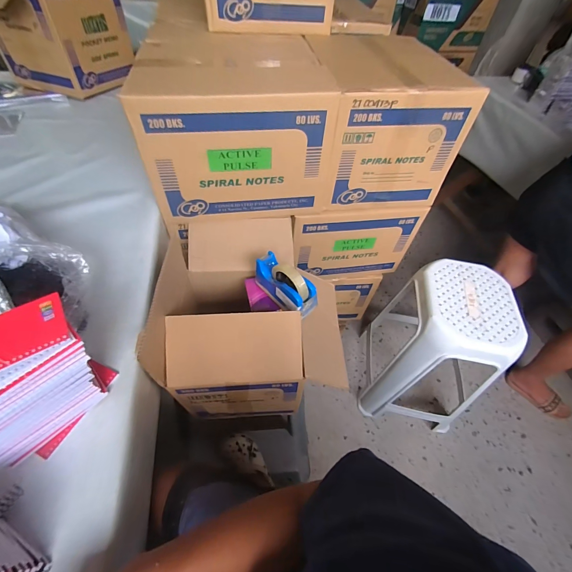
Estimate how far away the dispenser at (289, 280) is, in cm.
67.3
